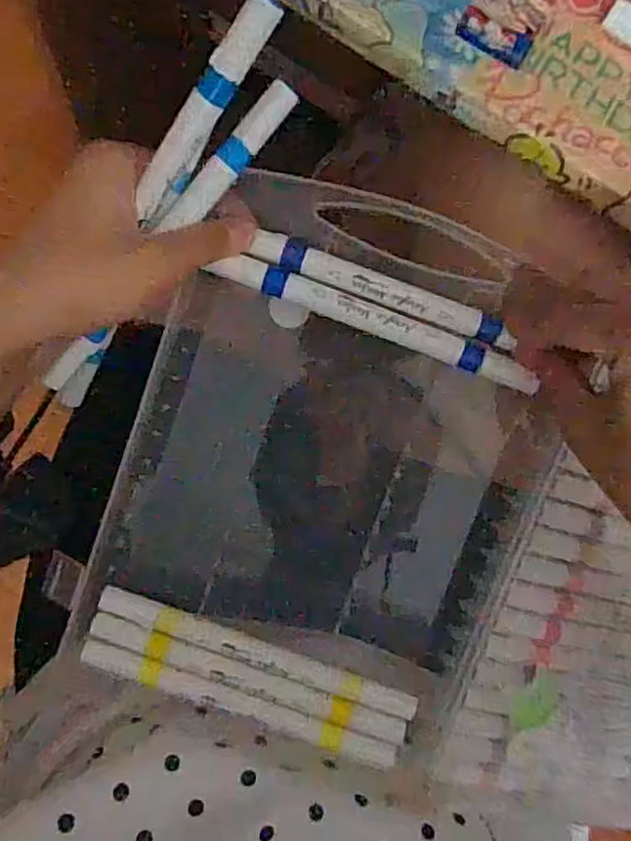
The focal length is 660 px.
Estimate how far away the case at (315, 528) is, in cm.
32.1
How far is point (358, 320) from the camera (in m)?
0.296
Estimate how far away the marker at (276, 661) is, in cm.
32.9
